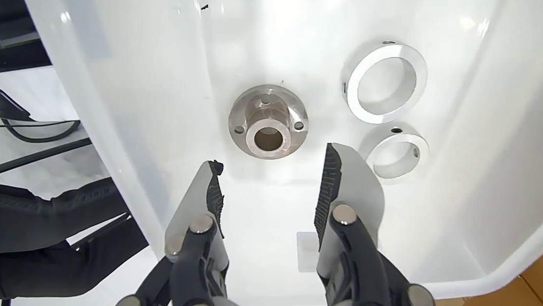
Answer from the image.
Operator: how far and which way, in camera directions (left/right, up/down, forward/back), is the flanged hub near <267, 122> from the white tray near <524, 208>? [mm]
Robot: left by 203 millimeters; up by 61 millimeters; back by 24 millimeters
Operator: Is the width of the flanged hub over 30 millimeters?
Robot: yes
